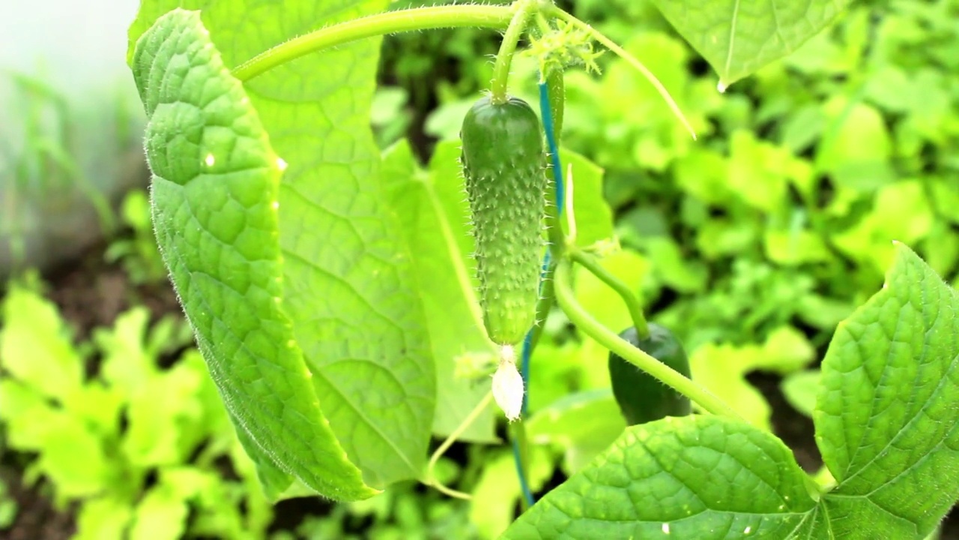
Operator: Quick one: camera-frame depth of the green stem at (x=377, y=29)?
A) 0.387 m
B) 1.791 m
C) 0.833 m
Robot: A
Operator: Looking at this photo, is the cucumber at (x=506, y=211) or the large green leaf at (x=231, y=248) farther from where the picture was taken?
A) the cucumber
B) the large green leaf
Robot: A
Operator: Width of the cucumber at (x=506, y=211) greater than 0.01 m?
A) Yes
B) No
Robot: A
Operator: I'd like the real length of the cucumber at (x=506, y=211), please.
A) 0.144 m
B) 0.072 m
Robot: B
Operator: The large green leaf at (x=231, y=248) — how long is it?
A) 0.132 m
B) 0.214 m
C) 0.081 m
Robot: A
